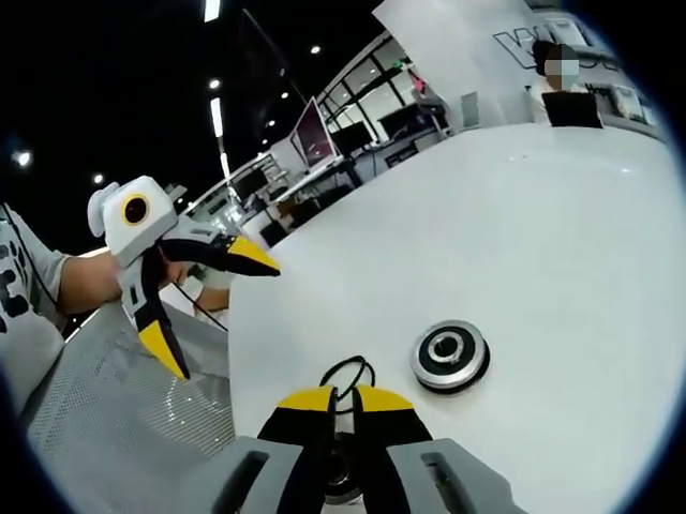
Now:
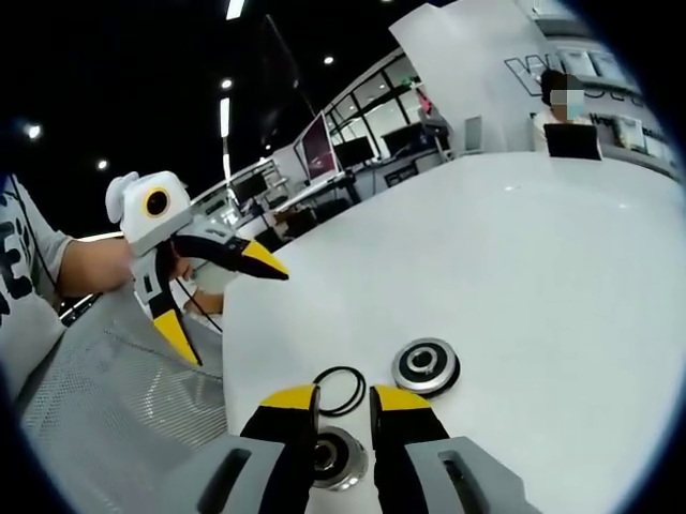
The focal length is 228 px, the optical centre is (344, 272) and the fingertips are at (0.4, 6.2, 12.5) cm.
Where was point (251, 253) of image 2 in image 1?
[237, 250]
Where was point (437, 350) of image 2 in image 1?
[463, 335]
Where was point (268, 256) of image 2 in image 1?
[259, 251]
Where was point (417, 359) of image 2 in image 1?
[440, 347]
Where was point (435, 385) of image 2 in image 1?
[463, 377]
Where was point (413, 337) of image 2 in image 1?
[432, 322]
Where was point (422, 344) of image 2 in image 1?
[444, 328]
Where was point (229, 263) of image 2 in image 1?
[218, 263]
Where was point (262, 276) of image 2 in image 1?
[252, 274]
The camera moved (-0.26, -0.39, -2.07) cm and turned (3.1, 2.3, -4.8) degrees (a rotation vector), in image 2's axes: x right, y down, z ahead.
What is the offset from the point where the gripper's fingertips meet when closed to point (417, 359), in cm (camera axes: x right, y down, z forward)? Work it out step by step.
In image 1: (440, 347)
Lens distortion: small
Without the rotation = (440, 347) rotated by (-3.1, -2.3, 4.8) degrees = (424, 367)
Disparity in y = 367 − 359 = 8 px, too small to triangulate
Estimated depth ≈ 13.2 cm
Right of the camera ≈ 4.6 cm
Down from the camera ≈ 5.5 cm
Offset = (right, down, depth) − fingertips = (4.6, 5.5, 13.2) − (0.4, 6.2, 12.5) = (4.2, -0.7, 0.7) cm
Between the fingers? maybe
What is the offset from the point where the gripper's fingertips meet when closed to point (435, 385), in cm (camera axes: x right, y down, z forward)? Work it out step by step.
In image 1: (463, 377)
Lens distortion: too large to triangulate
Estimated depth ≈ 11.2 cm
Right of the camera ≈ 5.2 cm
Down from the camera ≈ 6.5 cm
Offset = (right, down, depth) − fingertips = (5.2, 6.5, 11.2) − (0.4, 6.2, 12.5) = (4.8, 0.3, -1.3) cm
Between the fingers? maybe
